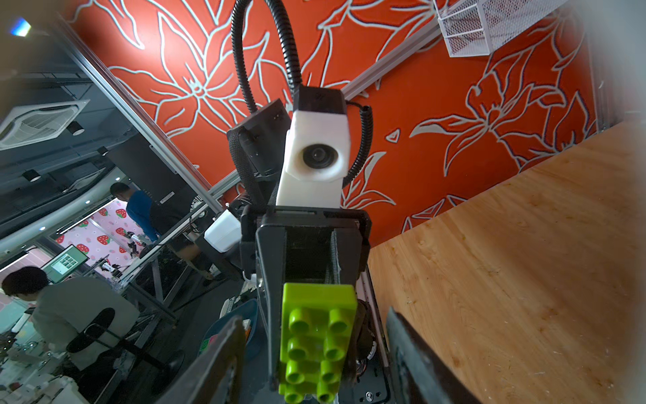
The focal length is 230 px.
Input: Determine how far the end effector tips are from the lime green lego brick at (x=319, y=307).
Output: 8 mm.
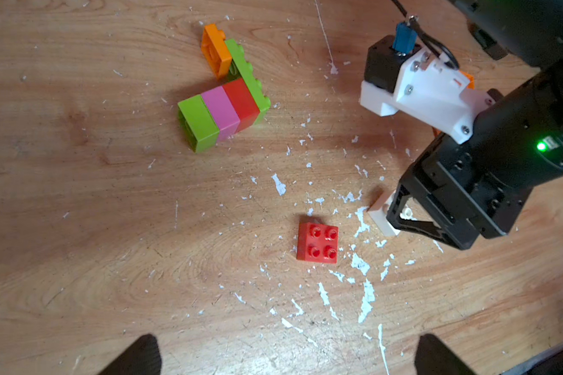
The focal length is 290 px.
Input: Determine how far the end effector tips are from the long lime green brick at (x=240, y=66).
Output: 210 mm.
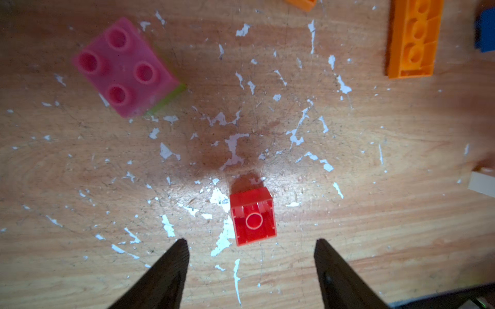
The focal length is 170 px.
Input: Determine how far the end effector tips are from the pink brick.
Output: 109 mm.
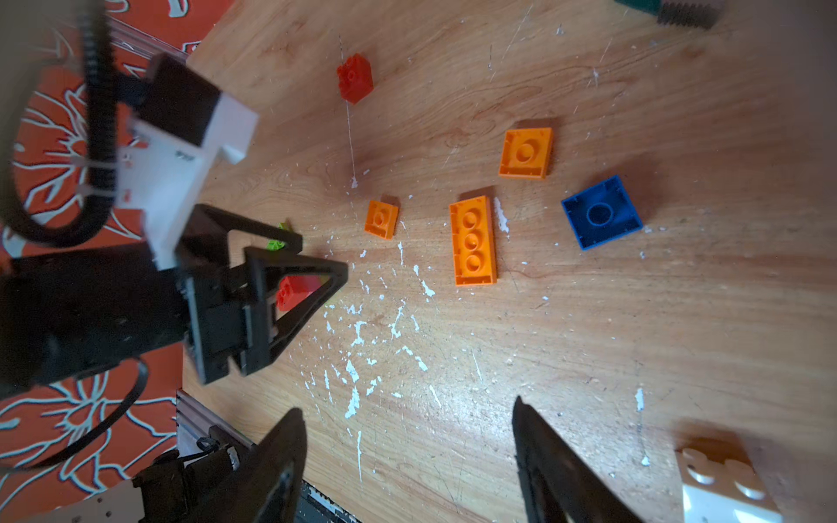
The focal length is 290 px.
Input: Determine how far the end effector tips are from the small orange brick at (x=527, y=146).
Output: 188 mm.
